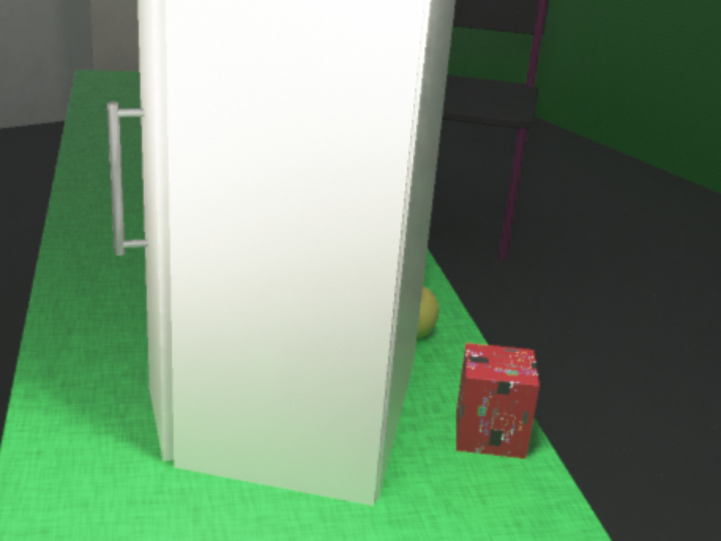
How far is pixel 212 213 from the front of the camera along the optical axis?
87.3 cm

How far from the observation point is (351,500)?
3.240ft

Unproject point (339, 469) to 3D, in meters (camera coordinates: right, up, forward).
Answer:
(-0.021, -0.202, 0.973)

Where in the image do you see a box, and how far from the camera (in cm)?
(496,401), 104.4 cm

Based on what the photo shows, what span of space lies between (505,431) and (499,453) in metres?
0.031

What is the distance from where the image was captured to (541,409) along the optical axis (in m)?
2.309

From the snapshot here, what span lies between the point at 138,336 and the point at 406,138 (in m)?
0.581

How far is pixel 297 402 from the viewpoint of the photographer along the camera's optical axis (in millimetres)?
947

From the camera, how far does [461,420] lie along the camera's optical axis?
105.8 cm

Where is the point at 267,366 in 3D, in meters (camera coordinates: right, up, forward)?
(-0.091, -0.094, 0.935)

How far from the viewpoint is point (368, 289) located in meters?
0.877

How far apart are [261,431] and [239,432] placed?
0.024 metres

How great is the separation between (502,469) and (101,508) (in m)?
0.428

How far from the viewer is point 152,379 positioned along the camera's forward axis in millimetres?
1081

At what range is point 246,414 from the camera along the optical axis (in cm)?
96.4
